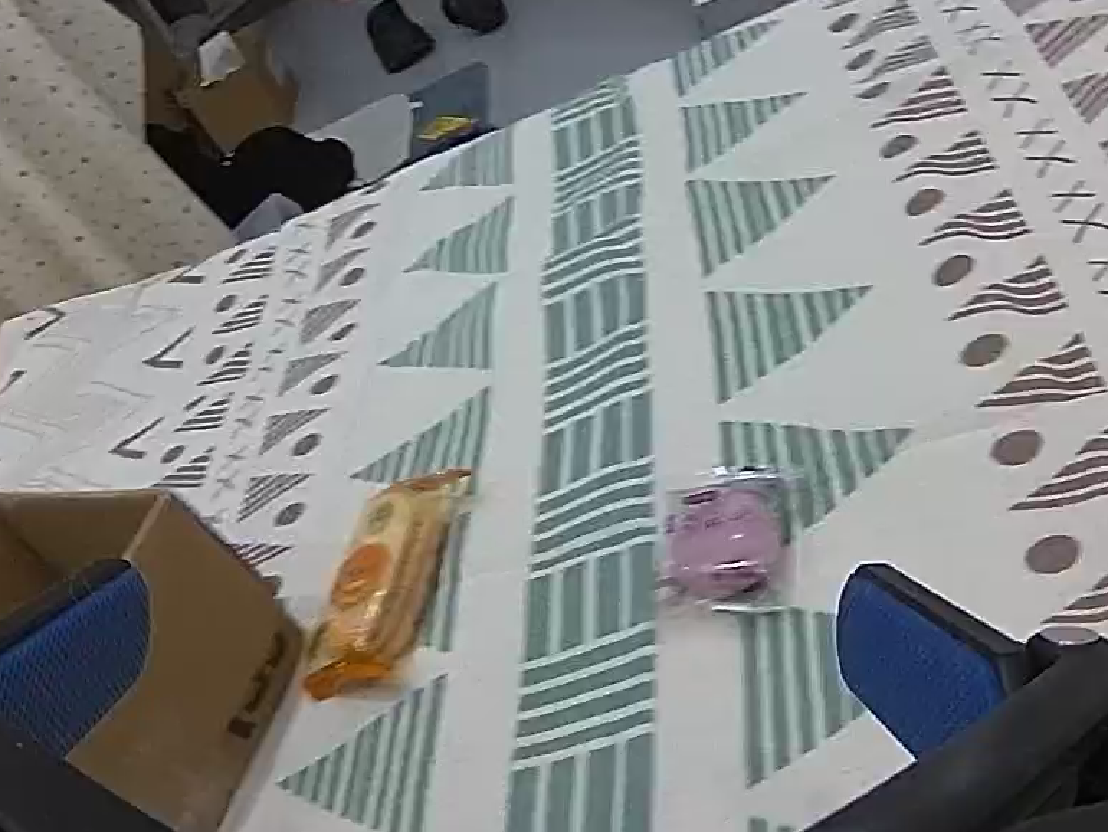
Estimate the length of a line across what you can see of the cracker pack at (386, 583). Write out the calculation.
Actual size ~ 4.1 cm
Edge pixels: (339, 564), (431, 601)
Apparent size = sqrt((431 - 339)**2 + (601 - 564)**2) = 99 px
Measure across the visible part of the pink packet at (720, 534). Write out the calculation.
Actual size ~ 4.2 cm
Edge pixels: (664, 531), (788, 539)
Apparent size = sqrt((788 - 664)**2 + (539 - 531)**2) = 124 px
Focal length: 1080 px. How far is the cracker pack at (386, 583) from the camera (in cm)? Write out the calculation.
Depth = focal length * actual size / apparent size = 1080 * 4.1 / 99 = 44.7 cm
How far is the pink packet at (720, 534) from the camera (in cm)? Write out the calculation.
Depth = focal length * actual size / apparent size = 1080 * 4.2 / 124 = 36.6 cm
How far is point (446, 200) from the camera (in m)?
0.68
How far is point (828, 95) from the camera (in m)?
0.54
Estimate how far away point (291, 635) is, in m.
0.43
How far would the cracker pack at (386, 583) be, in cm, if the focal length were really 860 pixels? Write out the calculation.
Depth = focal length * actual size / apparent size = 860 * 4.1 / 99 = 35.6 cm
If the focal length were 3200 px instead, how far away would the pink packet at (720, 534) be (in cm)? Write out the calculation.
Depth = focal length * actual size / apparent size = 3200 * 4.2 / 124 = 108.4 cm
